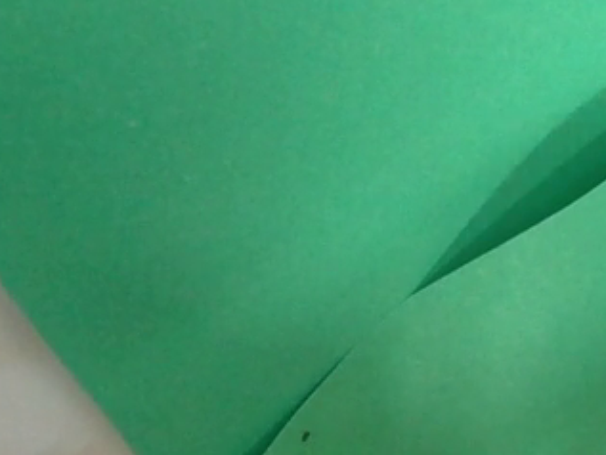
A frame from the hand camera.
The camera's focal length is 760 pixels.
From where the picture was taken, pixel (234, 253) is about 7 cm away.
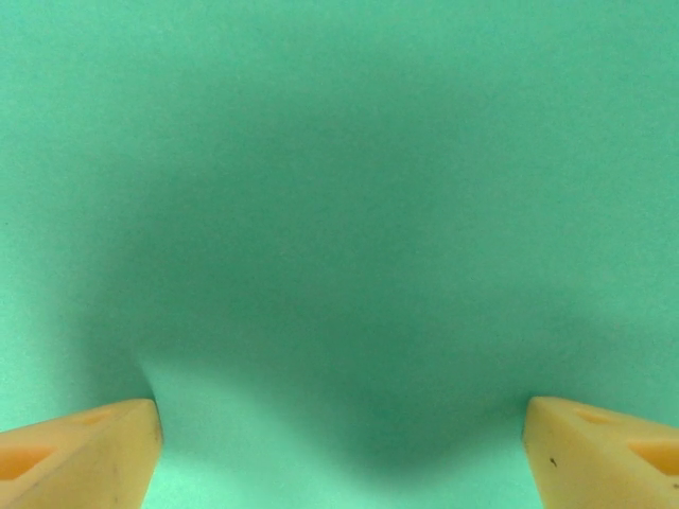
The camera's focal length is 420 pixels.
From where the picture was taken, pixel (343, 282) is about 8 cm away.
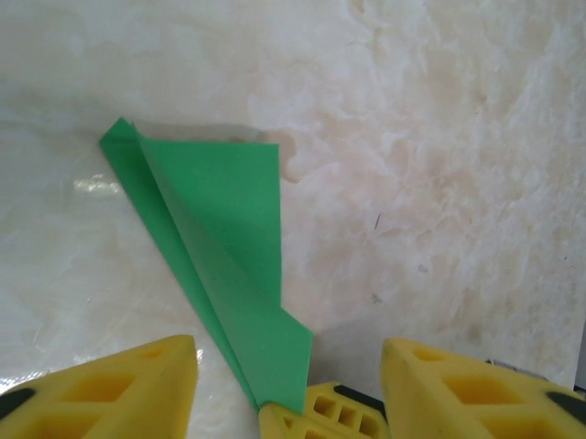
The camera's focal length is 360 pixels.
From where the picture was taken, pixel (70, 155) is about 13 cm away.
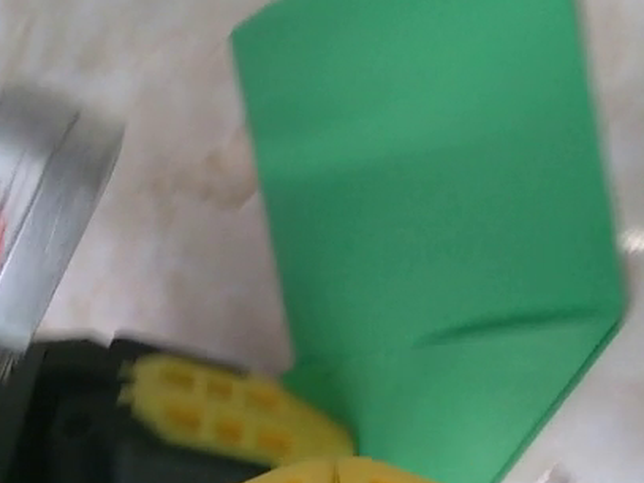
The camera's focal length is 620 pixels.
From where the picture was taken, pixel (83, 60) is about 27 cm away.
